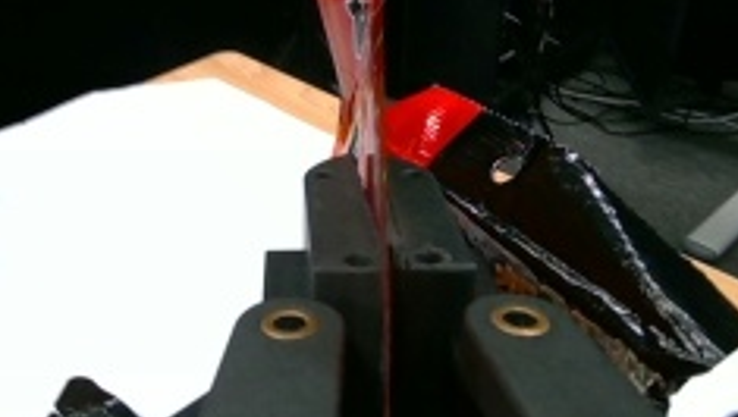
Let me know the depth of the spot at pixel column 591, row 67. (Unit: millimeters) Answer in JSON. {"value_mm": 2169}
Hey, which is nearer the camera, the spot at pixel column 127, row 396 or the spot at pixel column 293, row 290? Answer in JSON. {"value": "spot at pixel column 293, row 290"}
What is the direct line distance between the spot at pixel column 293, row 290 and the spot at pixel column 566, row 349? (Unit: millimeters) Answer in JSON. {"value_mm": 34}
